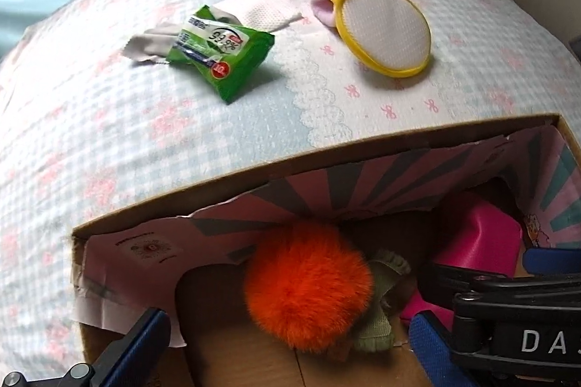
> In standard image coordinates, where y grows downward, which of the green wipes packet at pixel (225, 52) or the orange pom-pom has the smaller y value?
the green wipes packet
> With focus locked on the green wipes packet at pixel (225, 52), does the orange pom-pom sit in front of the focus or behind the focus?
in front of the focus
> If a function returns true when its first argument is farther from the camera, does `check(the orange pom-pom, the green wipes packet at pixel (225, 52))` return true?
no
